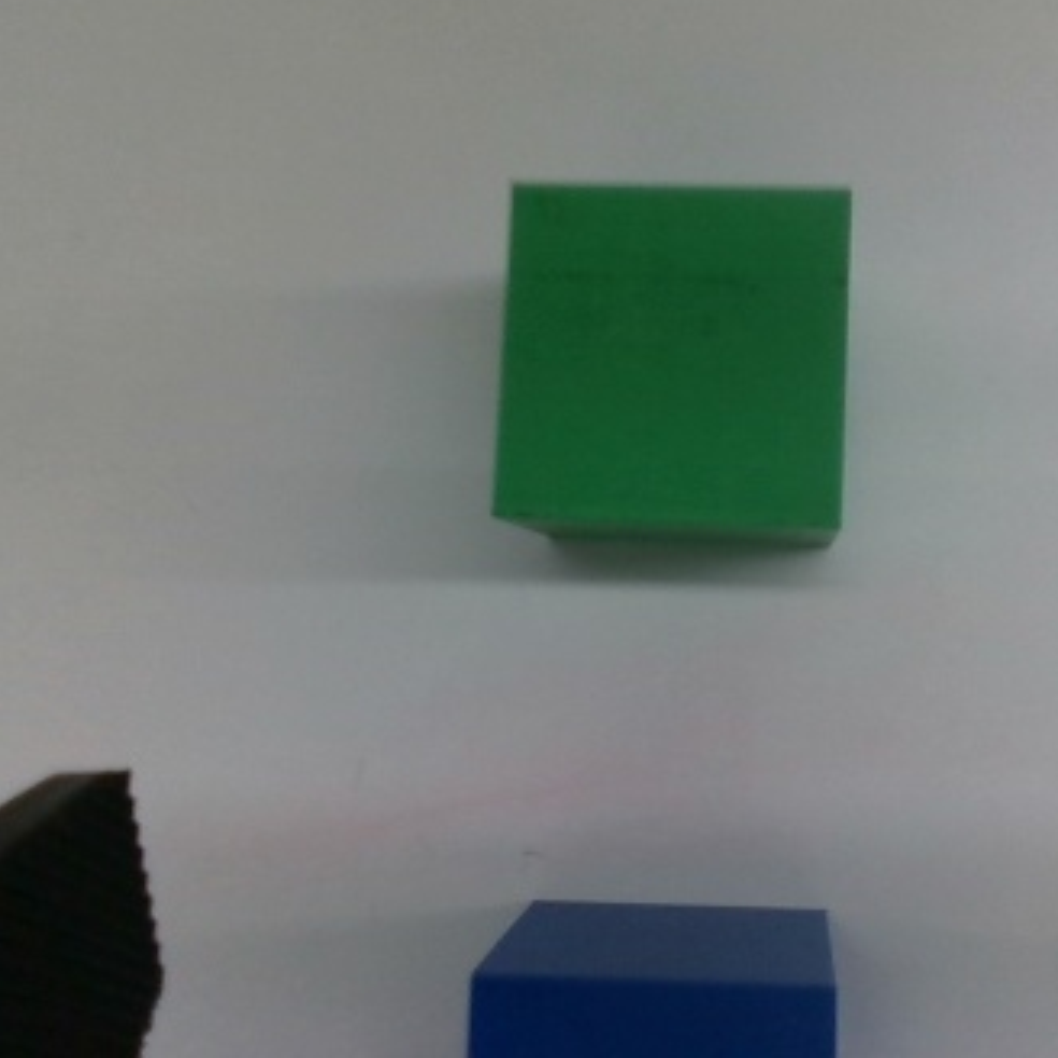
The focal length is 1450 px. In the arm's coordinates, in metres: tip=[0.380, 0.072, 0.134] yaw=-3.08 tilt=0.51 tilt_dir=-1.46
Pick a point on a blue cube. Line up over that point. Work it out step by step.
Blue cube: at (653, 982)
Going straight down, the gripper lands at: (727, 792)
Error right in the image ≈ -0.010 m
Error up in the image ≈ -0.022 m
Image right, in the arm's axes = (cos(yaw), sin(yaw)) = (cos(-3.08), sin(-3.08)) = (-0.998, -0.062)
Image up, in the arm's axes = (-sin(yaw), cos(yaw)) = (0.062, -0.998)
Move = error right × image right + error up × image up = -0.010 × (-0.998, -0.062) + (-0.022) × (0.062, -0.998) = (0.009, 0.023) m
Goal = tip + move = (0.380, 0.072) + (0.009, 0.023) = (0.389, 0.095) m
Distance to move = √(0.009² + 0.023²) = 0.025 m
Lined up already (within 0.02 m)? 0.025 ≥ 0.02, so no
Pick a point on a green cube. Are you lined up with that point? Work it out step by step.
Green cube: at (678, 366)
Going straight down, the gripper lands at: (727, 792)
Error right in the image ≈ -0.007 m
Error up in the image ≈ 0.061 m
Image right, in the arm's axes = (cos(yaw), sin(yaw)) = (cos(-3.08), sin(-3.08)) = (-0.998, -0.062)
Image up, in the arm's axes = (-sin(yaw), cos(yaw)) = (0.062, -0.998)
Move = error right × image right + error up × image up = -0.007 × (-0.998, -0.062) + 0.061 × (0.062, -0.998) = (0.011, -0.060) m
Goal = tip + move = (0.380, 0.072) + (0.011, -0.060) = (0.391, 0.012) m
Distance to move = √(0.011² + (-0.060)²) = 0.061 m
Lined up (within 0.02 m)? 0.061 ≥ 0.02, so no
